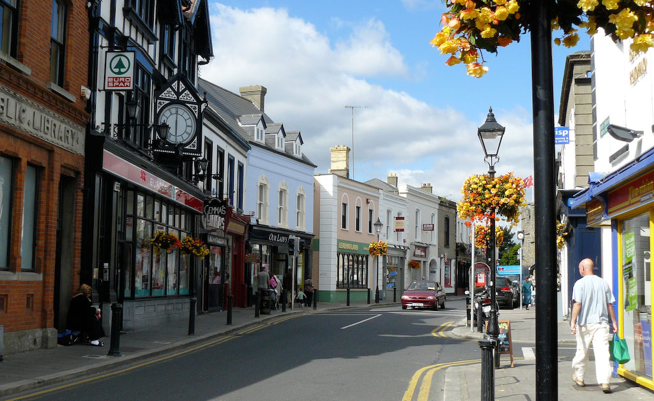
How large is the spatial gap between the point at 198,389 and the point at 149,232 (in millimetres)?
10998

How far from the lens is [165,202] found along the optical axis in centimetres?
2159

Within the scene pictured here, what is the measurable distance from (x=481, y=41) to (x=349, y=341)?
1371cm

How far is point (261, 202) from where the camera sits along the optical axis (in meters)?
34.6

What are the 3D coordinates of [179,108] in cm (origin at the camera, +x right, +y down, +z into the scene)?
(-425, -265, 1989)

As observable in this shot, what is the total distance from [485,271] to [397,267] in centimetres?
2652

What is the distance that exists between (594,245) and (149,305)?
44.1 ft

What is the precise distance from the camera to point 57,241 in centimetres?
1479

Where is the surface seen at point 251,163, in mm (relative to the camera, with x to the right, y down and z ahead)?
(-3675, -1798, 33719)

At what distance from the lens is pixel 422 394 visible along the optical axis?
32.1 feet

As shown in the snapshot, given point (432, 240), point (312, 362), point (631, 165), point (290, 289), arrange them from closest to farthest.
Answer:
point (631, 165) → point (312, 362) → point (290, 289) → point (432, 240)

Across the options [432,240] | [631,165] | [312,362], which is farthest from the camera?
[432,240]

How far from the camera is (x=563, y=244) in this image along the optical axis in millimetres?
25625

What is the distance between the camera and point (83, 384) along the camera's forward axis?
33.0 ft

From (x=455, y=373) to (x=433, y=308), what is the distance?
22251 millimetres

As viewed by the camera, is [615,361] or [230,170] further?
[230,170]

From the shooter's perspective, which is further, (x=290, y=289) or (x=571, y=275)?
(x=290, y=289)

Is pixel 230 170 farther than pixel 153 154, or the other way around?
pixel 230 170

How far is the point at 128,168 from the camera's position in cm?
1723

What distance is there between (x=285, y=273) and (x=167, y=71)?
657 inches

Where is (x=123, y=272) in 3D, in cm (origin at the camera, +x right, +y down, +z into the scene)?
(-527, 188, 1783)

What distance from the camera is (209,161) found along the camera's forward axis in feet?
88.4

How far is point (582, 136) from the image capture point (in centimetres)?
2155
